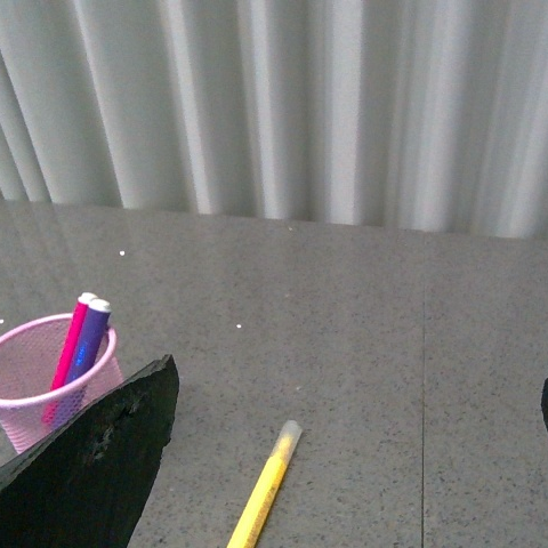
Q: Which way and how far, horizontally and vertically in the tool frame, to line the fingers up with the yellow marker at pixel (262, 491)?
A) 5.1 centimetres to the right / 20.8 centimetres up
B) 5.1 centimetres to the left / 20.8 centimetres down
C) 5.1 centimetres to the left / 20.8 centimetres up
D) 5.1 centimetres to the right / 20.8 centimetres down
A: B)
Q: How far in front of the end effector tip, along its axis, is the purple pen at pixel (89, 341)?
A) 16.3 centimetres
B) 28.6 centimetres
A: A)
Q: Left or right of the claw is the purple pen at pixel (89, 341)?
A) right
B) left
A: B)
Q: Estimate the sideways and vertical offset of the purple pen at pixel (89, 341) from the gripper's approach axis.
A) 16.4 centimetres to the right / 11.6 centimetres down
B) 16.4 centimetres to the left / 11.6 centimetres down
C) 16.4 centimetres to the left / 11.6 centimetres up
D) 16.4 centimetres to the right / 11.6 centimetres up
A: B)
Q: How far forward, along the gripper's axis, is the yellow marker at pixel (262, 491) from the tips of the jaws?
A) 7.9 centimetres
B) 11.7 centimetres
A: B)
